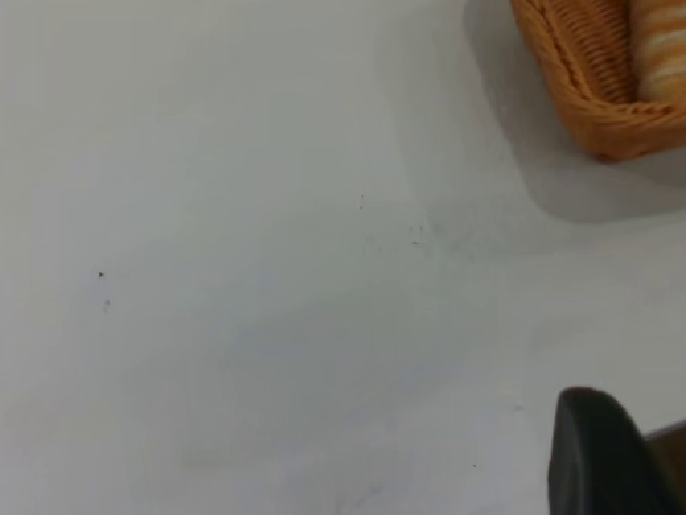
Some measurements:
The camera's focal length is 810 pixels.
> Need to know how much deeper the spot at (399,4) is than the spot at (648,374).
5.7 inches.
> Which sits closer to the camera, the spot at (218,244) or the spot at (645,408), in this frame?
The spot at (645,408).
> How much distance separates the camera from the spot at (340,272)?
18.7 inches.
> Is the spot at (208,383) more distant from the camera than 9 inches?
Yes.
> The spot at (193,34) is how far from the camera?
22.9 inches.
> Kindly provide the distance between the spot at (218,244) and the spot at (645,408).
10.2 inches.
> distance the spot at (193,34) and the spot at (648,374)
14.9 inches.
